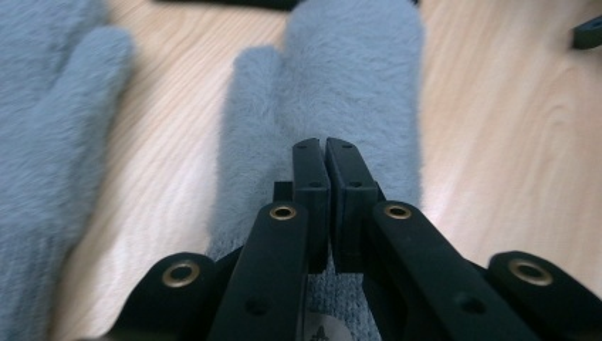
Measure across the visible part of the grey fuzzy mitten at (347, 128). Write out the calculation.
True size ≈ 10.3 cm
Endpoints: (221, 127), (417, 130)
Size in the image = √((417 − 221)² + (130 − 127)²) = 196 px
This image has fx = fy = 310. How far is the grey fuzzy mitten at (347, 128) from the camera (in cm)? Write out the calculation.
Distance from the camera = focal length × true size ÷ size in the image = 310 × 10.3 ÷ 196 = 16.3 cm
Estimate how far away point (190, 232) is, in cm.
14.5
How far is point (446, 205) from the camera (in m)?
0.16
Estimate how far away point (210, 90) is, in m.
0.18
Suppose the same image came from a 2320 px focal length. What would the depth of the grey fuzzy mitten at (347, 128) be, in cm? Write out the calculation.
Distance from the camera = focal length × true size ÷ size in the image = 2320 × 10.3 ÷ 196 = 121.9 cm
